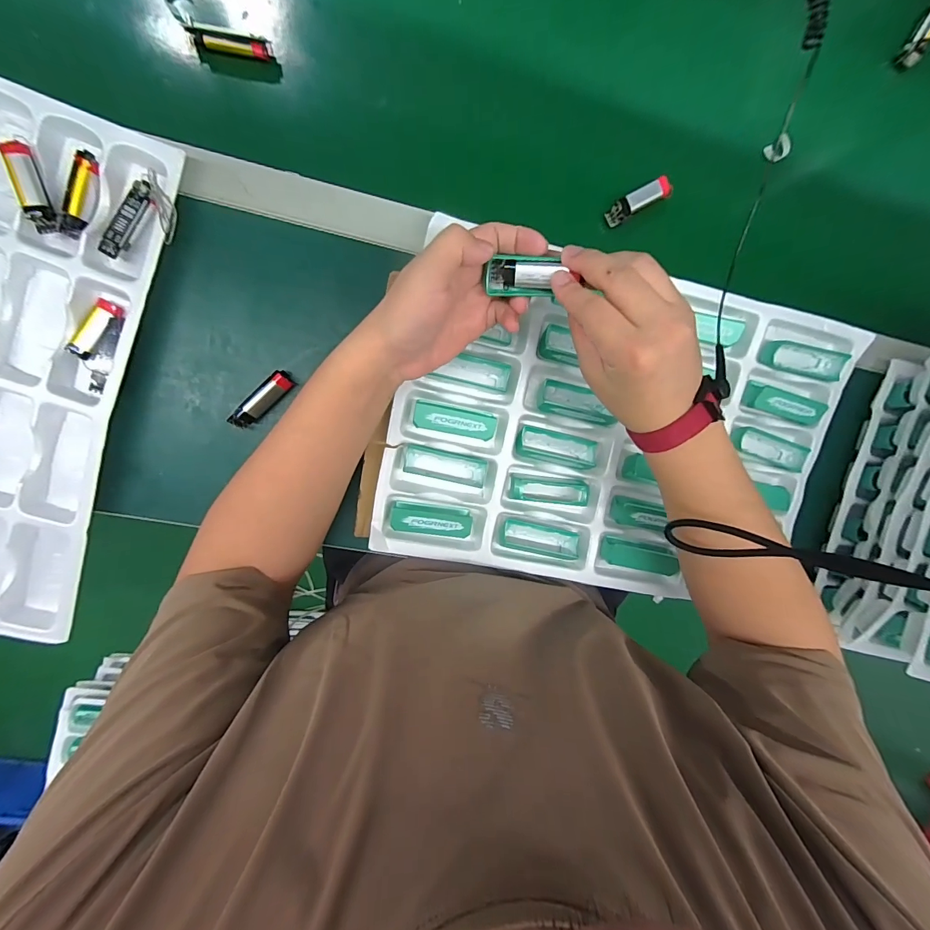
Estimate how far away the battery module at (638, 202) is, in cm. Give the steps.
Edge pixels: (604, 221), (670, 182)
Physical size ≈ 7.6 cm
Size in pixels = √((670 − 604)² + (221 − 182)²) = 77 px
Focal length ≈ 400 px
Distance = focal length × physical size / size in pixels = 400 × 7.6 / 77 = 39.5 cm
